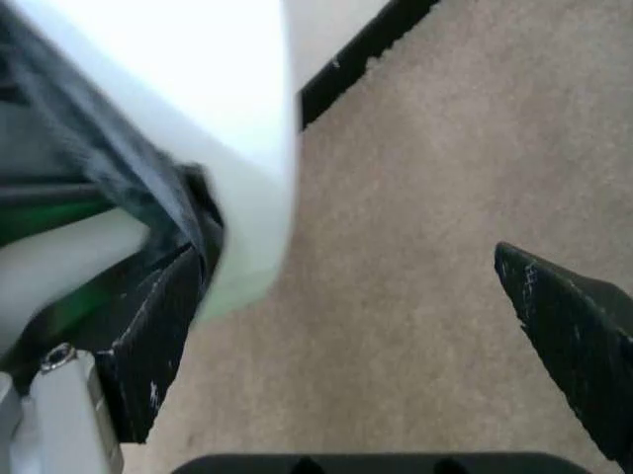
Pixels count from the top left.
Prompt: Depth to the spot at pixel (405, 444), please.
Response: Its depth is about 0.339 m.

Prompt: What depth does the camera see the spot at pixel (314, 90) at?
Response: Looks like 0.542 m.

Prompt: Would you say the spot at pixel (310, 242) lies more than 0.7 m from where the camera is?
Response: No

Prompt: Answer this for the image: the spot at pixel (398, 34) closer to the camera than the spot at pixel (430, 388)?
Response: No

